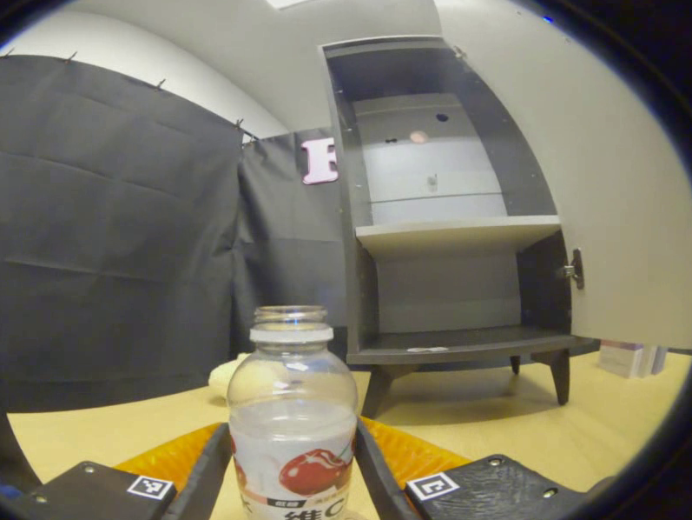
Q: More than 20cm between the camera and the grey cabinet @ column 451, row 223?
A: yes
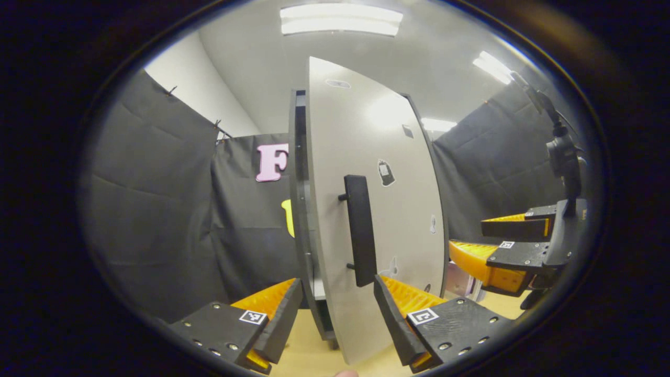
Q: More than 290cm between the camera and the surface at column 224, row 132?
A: no
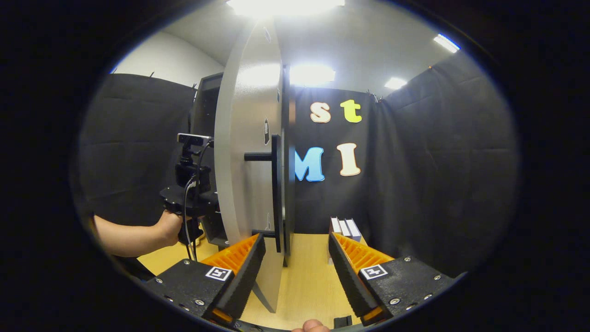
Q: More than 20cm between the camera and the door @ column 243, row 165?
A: no
